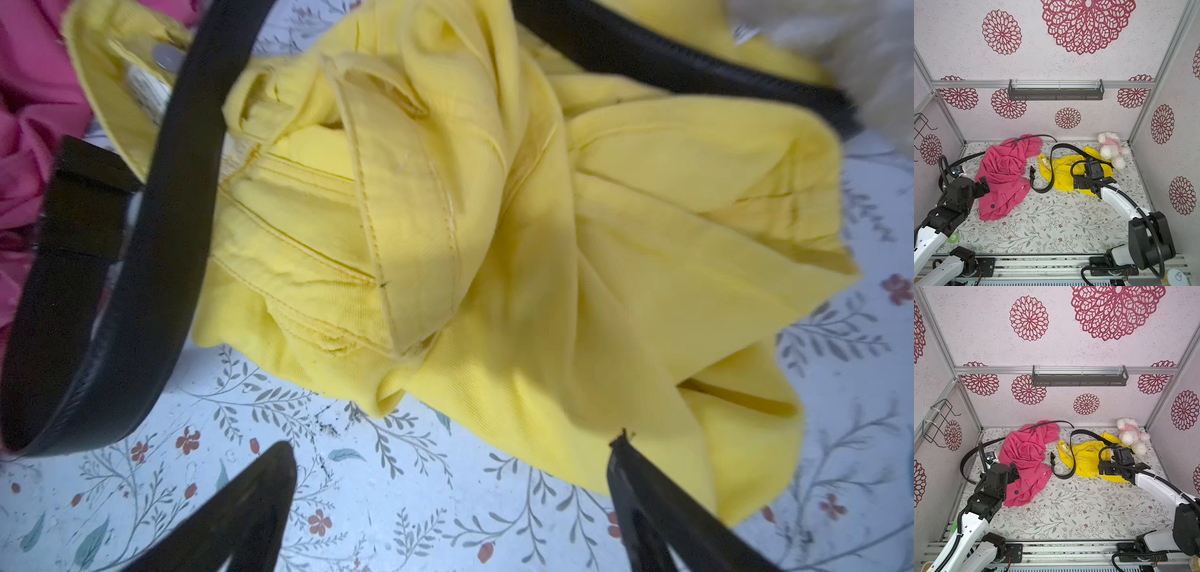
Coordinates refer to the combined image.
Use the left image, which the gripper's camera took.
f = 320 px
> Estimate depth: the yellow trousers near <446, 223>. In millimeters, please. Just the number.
129
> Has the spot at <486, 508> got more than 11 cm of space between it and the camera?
Yes.
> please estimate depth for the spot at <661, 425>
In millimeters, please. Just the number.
139
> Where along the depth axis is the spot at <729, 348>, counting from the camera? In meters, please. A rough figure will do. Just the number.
0.16
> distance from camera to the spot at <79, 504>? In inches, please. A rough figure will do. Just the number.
8
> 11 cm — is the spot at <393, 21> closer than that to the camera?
No.
